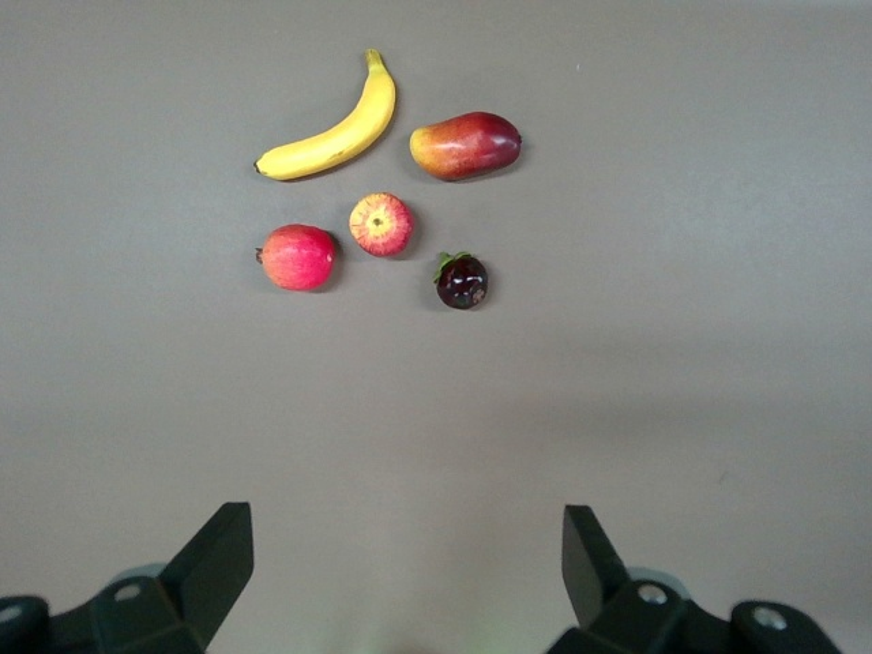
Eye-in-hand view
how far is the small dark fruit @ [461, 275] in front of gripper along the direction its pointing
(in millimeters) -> Roughly 431 millimeters.
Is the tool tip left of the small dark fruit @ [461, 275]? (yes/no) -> yes
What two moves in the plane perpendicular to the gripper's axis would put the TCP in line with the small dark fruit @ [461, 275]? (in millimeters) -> Right by 33 millimeters; up by 88 millimeters.
